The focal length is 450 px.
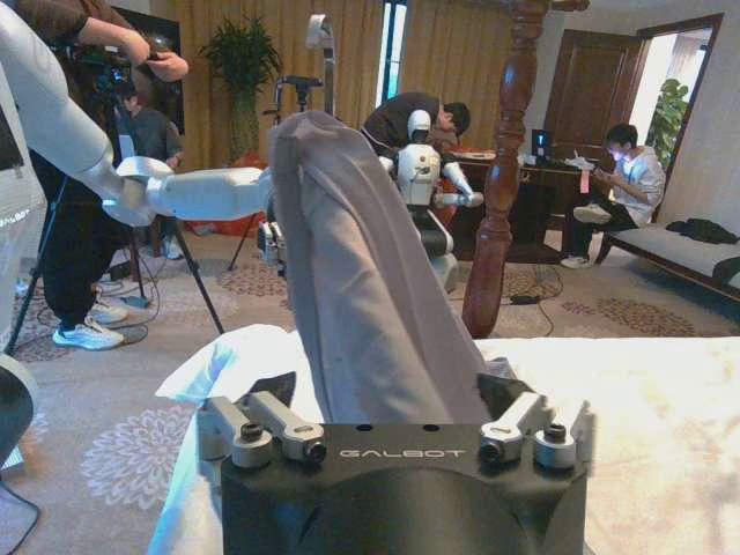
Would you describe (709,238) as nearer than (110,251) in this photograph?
No

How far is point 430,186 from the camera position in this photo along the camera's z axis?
299.2cm

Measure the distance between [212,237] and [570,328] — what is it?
107.85 inches

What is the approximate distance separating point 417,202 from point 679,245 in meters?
1.957

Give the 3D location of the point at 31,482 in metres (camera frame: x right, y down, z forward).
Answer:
(-0.957, 0.581, 1.292)

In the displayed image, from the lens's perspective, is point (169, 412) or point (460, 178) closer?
point (169, 412)

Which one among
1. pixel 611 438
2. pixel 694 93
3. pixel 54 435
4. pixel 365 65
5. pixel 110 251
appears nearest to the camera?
pixel 611 438

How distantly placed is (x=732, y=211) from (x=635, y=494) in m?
3.964

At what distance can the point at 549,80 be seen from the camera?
4.632 metres

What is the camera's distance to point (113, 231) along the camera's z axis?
6.039 ft

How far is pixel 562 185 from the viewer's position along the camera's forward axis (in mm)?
3619

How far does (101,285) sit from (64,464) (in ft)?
4.803

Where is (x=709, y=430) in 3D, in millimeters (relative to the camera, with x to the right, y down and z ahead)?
(604, 262, 784)

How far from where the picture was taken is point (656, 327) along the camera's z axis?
2.794 meters

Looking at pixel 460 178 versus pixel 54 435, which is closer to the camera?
pixel 54 435

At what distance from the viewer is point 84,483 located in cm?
130.5

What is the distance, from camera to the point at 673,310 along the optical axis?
310.1cm

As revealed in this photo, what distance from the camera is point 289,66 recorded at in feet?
15.341

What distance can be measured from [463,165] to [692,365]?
2590 mm

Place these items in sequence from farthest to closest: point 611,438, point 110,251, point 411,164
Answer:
1. point 411,164
2. point 110,251
3. point 611,438

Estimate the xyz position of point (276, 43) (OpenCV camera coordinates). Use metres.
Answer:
(-0.888, -2.421, 4.574)

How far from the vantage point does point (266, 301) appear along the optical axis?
265.0 cm

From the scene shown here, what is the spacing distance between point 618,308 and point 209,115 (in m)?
4.072
